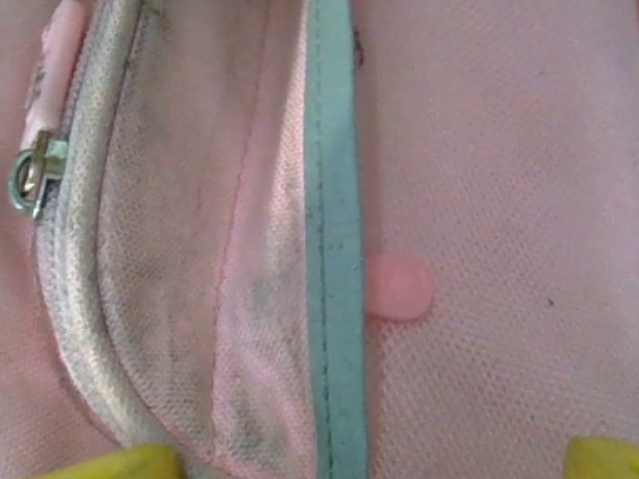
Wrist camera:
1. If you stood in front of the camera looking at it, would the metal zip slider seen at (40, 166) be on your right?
yes
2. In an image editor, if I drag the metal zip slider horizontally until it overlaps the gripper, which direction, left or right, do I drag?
right
